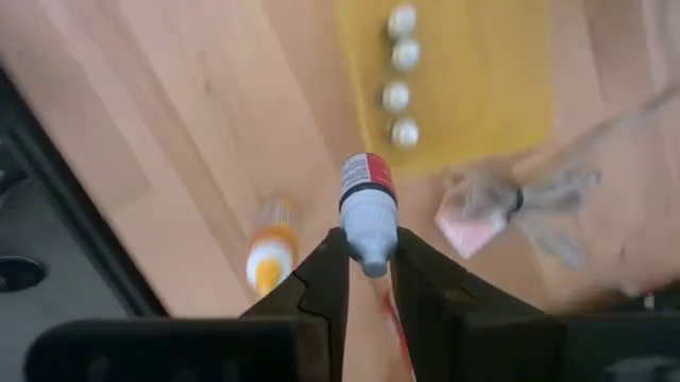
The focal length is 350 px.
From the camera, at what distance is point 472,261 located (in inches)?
12.51

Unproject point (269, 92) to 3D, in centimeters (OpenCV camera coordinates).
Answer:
(-5.5, -7.6, 26.2)

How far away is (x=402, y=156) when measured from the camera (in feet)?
0.94

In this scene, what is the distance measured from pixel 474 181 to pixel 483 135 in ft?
0.14

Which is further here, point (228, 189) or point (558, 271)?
point (558, 271)

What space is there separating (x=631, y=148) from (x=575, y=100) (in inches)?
2.92

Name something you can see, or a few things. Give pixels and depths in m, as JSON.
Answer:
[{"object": "orange-capped bottle", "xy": [270, 255], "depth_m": 0.194}, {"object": "crumpled wrapper", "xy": [499, 202], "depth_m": 0.274}, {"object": "small bottle", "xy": [368, 210], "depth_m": 0.096}]

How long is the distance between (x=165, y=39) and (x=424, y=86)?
0.649 feet

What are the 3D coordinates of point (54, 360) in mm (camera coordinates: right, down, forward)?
(-29, 17, 35)

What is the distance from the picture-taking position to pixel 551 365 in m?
0.04

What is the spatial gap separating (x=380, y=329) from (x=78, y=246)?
270 mm

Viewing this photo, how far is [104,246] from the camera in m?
0.27

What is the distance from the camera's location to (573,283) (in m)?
0.34

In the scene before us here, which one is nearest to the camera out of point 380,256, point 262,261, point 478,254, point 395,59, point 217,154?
point 380,256

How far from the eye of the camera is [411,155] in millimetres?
287

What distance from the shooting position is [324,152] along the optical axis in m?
0.28

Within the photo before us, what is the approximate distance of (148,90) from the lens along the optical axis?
253mm
